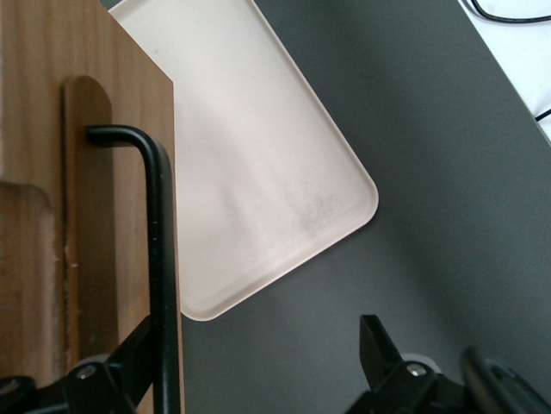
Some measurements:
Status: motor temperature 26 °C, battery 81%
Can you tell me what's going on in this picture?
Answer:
A wooden object with a black bar handle is close to the camera, beside an empty pale tray on a dark grey surface, with black gripper parts along the bottom edge.
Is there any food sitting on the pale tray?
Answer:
No, it's empty.
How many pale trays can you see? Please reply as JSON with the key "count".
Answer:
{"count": 1}
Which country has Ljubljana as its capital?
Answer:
Slovenia
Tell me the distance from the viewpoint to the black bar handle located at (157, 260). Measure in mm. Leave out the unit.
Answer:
127
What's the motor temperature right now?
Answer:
The motor temperature is 26 °C.
